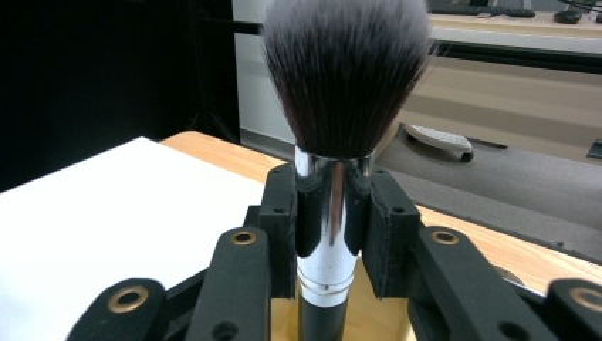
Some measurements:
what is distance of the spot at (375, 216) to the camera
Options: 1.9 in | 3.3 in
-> 3.3 in
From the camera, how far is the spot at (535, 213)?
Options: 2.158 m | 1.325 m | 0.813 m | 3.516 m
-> 1.325 m
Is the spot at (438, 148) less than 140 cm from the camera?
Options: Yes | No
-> No
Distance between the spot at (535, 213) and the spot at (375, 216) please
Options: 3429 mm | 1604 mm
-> 1604 mm
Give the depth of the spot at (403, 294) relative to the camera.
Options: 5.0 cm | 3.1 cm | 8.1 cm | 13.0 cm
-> 8.1 cm
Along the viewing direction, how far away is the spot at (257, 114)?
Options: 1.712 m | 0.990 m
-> 1.712 m
